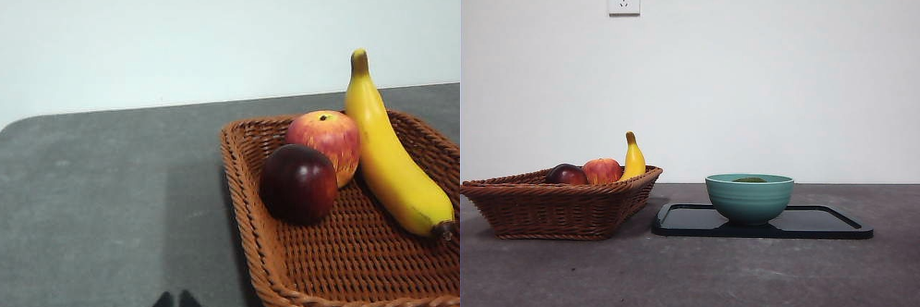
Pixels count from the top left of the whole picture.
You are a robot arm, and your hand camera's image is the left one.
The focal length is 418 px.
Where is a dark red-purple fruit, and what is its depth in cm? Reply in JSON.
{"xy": [299, 184], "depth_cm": 32.8}
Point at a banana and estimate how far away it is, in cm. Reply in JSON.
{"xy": [393, 160], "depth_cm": 35.3}
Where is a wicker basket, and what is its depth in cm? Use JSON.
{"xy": [263, 258], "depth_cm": 24.5}
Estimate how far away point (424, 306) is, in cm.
20.4
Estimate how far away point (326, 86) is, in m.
0.699
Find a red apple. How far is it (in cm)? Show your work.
Pixel: (324, 142)
Edge pixels: (301, 115), (358, 163)
Apparent size = sqrt((358 - 301)^2 + (163 - 115)^2) = 75 px
Real size: about 6.8 cm
Depth = focal length * real size / apparent size = 418 * 6.8 / 75 = 37.9 cm
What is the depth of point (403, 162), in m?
0.348
